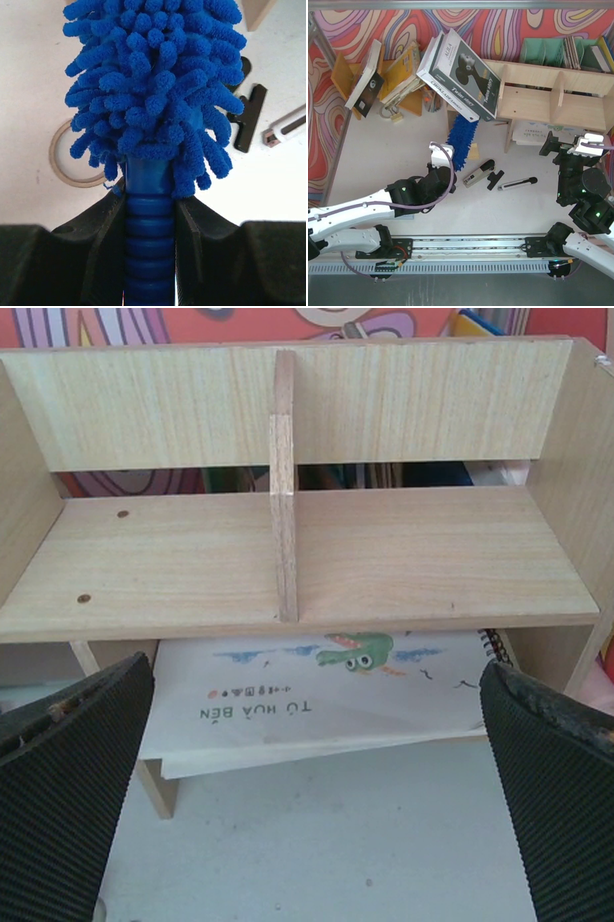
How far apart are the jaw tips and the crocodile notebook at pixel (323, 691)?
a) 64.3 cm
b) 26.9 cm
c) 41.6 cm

b

